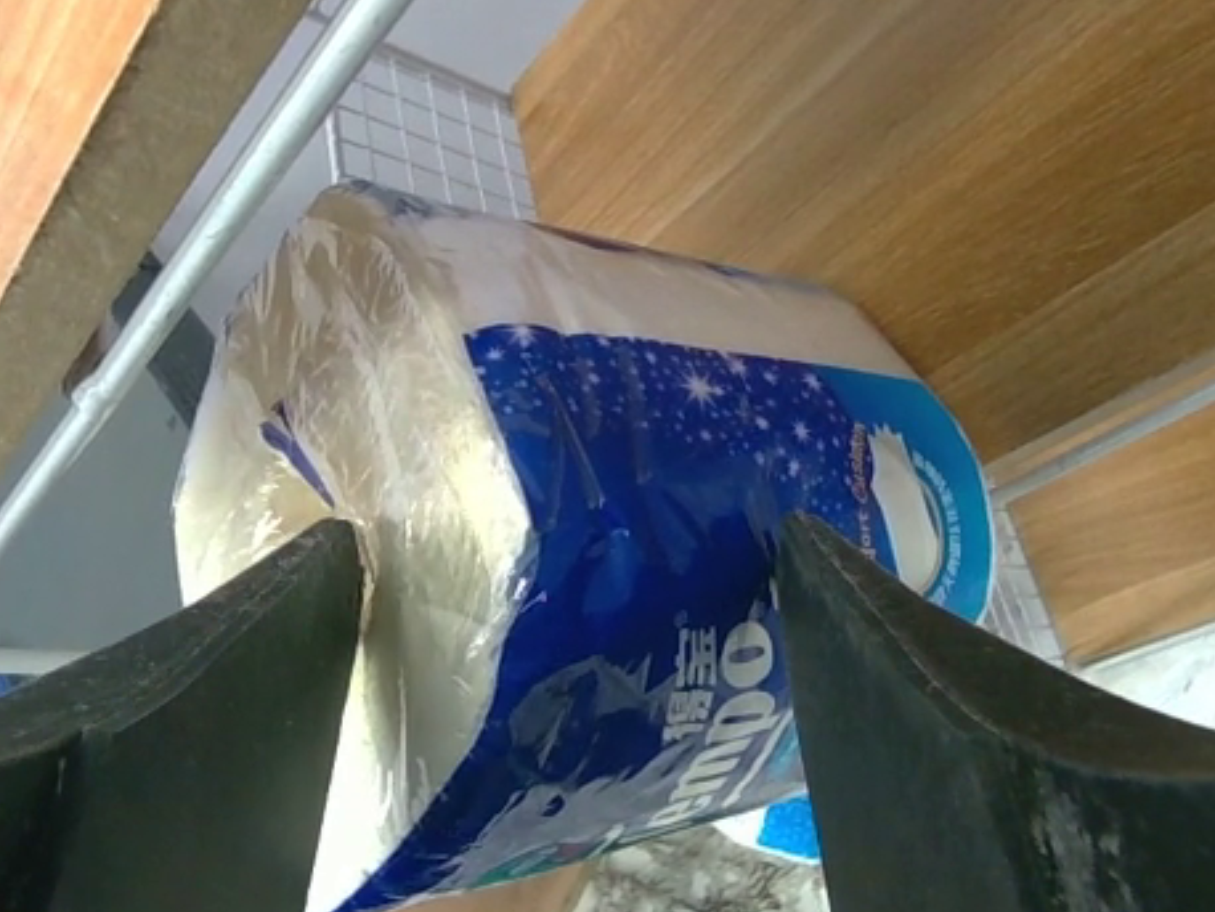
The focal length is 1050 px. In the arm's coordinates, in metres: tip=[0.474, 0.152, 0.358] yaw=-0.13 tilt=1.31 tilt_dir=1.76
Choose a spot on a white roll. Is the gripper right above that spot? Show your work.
White roll: pixel (566, 433)
Spot straight below the gripper: (564, 543)
Gap right in the image: about 0.020 m
Gap up in the image: about 0.010 m
Image right, in the arm's axes = (cos(yaw), sin(yaw)) = (cos(-0.13), sin(-0.13)) = (0.992, -0.130)
Image up, in the arm's axes = (-sin(yaw), cos(yaw)) = (0.130, 0.992)
Move = gap right * image right + gap up * image up = 0.020 * (0.992, -0.130) + 0.010 * (0.130, 0.992) = (0.021, 0.007) m
Goal = tip + move = (0.474, 0.152) + (0.021, 0.007) = (0.495, 0.159) m
Distance to move = sqrt(0.021^2 + 0.007^2) = 0.022 m
Lined up (within 0.02 m)? 0.022 >= 0.02, so no
